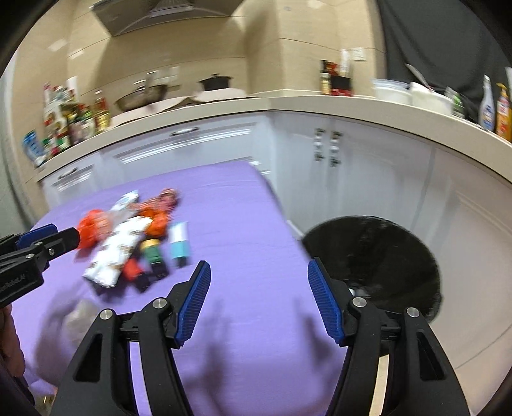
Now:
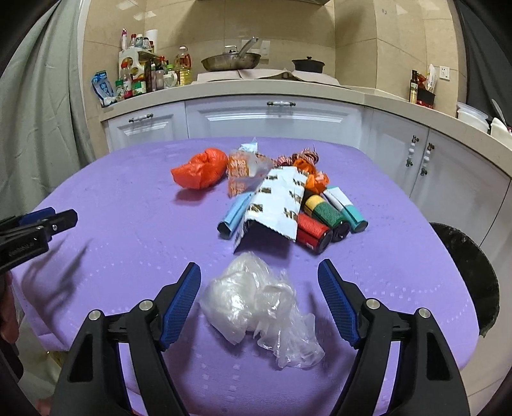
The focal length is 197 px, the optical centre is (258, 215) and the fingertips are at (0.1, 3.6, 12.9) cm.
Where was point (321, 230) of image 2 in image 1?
[135, 274]
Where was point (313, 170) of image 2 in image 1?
[155, 213]
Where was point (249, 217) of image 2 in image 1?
[84, 274]
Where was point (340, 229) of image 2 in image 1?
[158, 269]
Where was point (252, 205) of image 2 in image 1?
[91, 264]
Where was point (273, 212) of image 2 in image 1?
[101, 267]
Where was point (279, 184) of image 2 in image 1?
[116, 239]
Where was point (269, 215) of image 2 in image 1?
[98, 270]
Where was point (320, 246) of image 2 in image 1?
[141, 286]
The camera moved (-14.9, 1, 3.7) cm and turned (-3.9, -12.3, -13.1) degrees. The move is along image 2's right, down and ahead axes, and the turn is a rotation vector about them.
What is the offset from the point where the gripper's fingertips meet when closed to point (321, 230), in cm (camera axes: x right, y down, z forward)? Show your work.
In image 1: (135, 274)
Lens distortion: too large to triangulate
Depth by eye ~ 15.6 cm
Right of the camera = (x - centre x) * depth / focal length = (321 - 258) * 15.6 / 197 = 5.0 cm
Down from the camera = (y - centre y) * depth / focal length = (230 - 215) * 15.6 / 197 = 1.2 cm
Offset = (right, down, depth) - fingertips = (5.0, 1.2, 15.6) - (0.1, 3.6, 12.9) = (4.9, -2.4, 2.7) cm
If I closed now, would that point be between the fingertips? no
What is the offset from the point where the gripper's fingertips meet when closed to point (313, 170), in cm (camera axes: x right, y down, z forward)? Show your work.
In image 1: (155, 213)
Lens distortion: too large to triangulate
Depth by eye ~ 23.6 cm
Right of the camera ~ 6.8 cm
Down from the camera ~ -5.7 cm
Offset = (right, down, depth) - fingertips = (6.8, -5.7, 23.6) - (0.1, 3.6, 12.9) = (6.7, -9.3, 10.7) cm
If I closed now, would that point be between the fingertips? no
